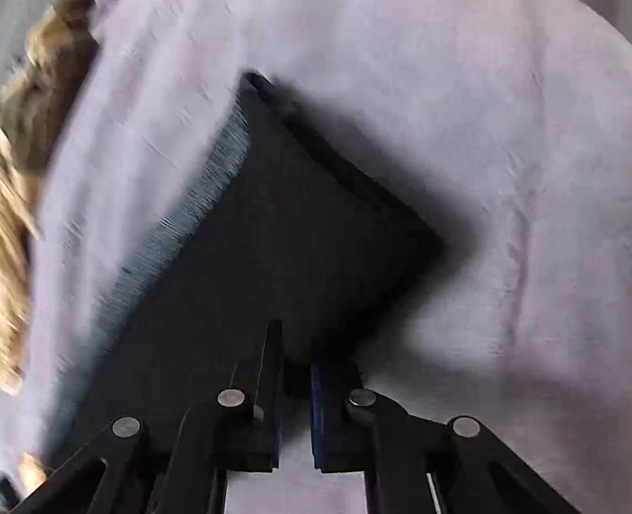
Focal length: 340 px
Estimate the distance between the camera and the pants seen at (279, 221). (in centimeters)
14.5
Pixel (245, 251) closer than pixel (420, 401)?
Nope.
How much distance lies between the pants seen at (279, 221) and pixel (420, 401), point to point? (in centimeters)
9.4
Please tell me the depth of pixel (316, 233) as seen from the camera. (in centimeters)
13.4
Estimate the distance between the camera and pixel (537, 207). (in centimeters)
10.4
